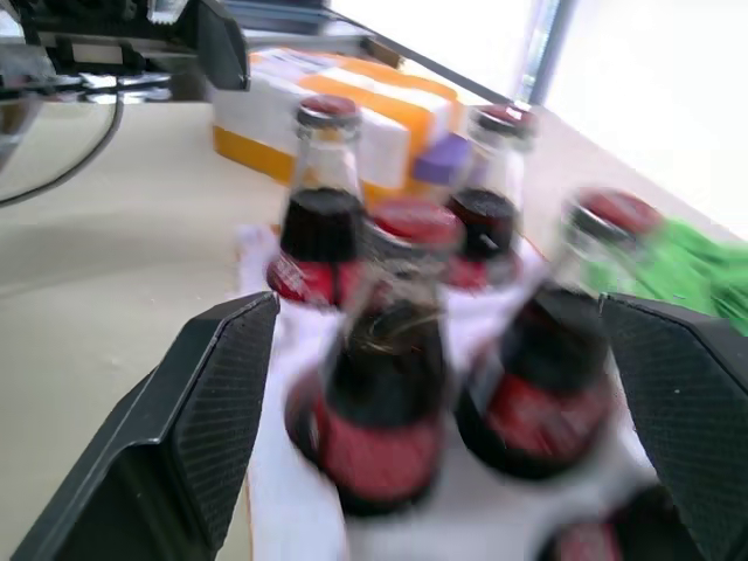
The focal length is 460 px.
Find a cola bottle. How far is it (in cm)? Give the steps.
Position in the image: (316, 268)
Edges: (307, 303), (345, 98)
Span in the image = sqrt((345 - 307)**2 + (303 - 98)**2) = 208 px
Actual span ~ 10.8 cm
Depth = focal length * actual span / span in the image = 460 * 10.8 / 208 = 23.9 cm
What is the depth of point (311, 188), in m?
0.236
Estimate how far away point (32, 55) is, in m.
0.206
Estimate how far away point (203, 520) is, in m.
0.064
